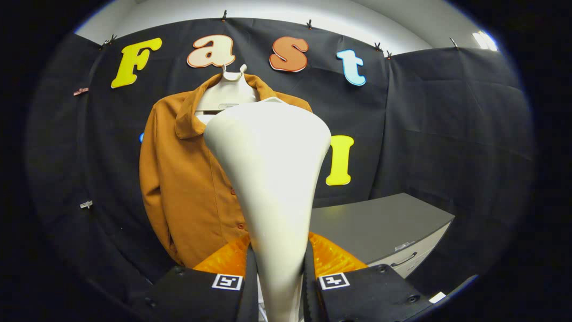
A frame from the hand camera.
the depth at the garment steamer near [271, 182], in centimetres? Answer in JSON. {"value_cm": 10}
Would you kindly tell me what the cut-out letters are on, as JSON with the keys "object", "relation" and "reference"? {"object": "cut-out letters", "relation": "on", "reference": "black curtain"}
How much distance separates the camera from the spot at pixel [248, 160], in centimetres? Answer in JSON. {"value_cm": 10}
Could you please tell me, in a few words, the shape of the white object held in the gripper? Wide at the top, tapering downward
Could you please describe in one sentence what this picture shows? A gripper holds up a smooth white object in front of a brown garment hanging before a black curtain decorated with colorful letters, with a grey cabinet to the right.
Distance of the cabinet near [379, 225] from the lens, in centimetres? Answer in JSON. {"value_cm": 43}
